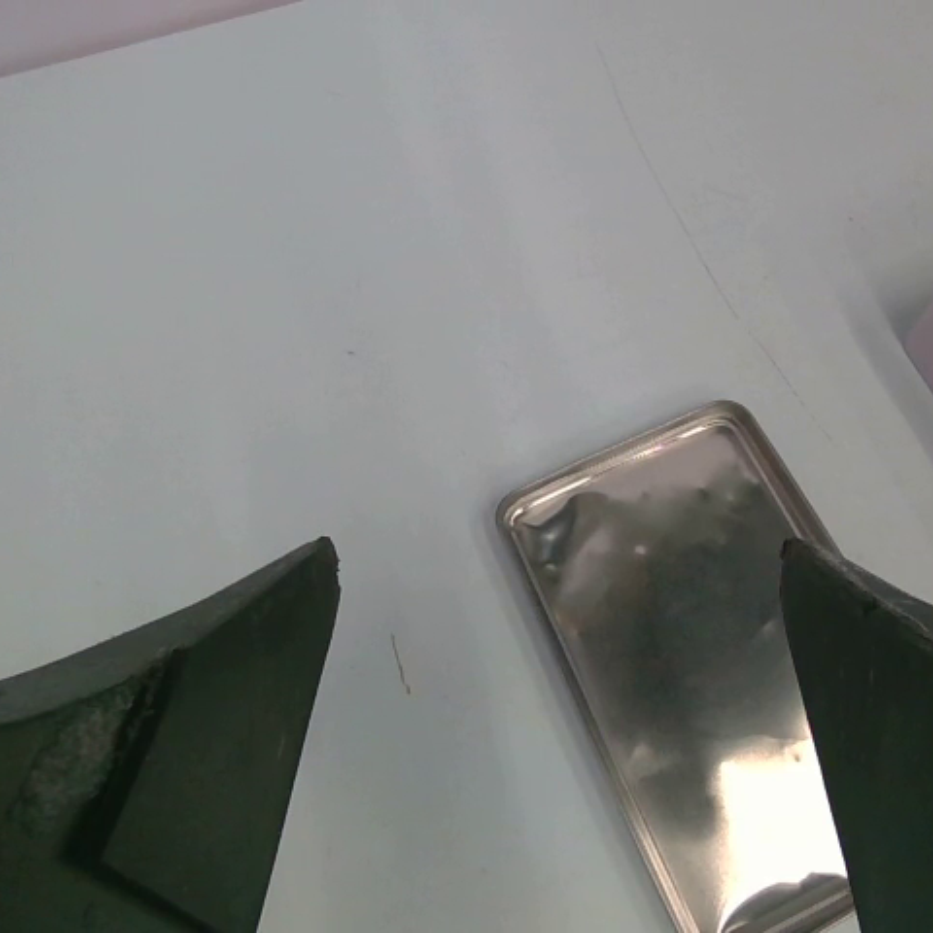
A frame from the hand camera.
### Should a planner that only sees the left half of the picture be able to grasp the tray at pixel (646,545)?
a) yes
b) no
b)

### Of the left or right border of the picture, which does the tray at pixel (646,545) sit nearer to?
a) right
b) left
a)

